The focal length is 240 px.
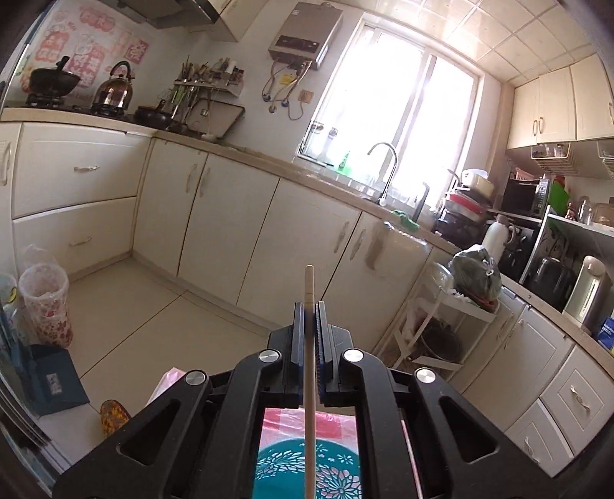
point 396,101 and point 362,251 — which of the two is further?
point 396,101

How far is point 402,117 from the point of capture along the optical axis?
1.38 m

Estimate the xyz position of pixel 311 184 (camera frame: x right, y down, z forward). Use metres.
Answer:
(0.027, -0.274, 0.964)

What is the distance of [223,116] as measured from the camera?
4.394 feet

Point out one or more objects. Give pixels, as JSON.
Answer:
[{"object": "teal basket", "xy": [281, 482]}]

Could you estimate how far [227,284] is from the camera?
1.12 m

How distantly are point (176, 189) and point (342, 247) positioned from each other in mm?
848

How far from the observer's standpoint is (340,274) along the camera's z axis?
40.82 inches

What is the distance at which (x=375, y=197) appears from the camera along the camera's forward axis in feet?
4.65

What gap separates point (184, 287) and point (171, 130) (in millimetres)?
966

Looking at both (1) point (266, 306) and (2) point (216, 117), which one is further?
(2) point (216, 117)

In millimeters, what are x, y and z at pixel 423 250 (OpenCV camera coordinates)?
(457, 4, 836)

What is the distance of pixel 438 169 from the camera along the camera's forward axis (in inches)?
56.31

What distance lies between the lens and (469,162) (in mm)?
1329

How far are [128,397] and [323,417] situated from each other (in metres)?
0.67

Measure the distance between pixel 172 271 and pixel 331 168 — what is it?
1157 millimetres

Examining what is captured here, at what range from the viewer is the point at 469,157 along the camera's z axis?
4.322ft
